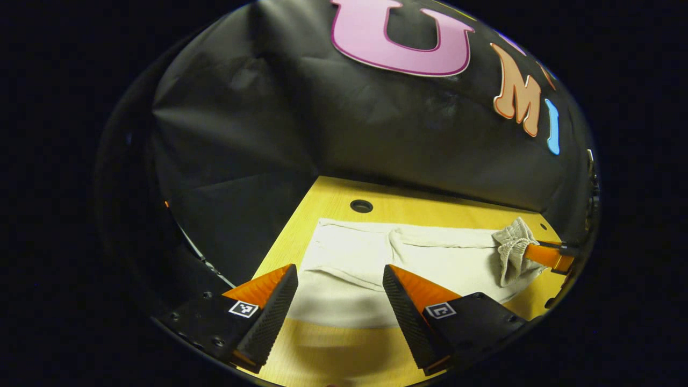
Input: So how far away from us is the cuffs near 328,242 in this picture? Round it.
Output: about 28 centimeters
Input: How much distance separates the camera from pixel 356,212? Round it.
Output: about 38 centimeters
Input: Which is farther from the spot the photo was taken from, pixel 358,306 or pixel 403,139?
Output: pixel 403,139
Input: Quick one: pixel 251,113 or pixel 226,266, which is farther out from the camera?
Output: pixel 226,266
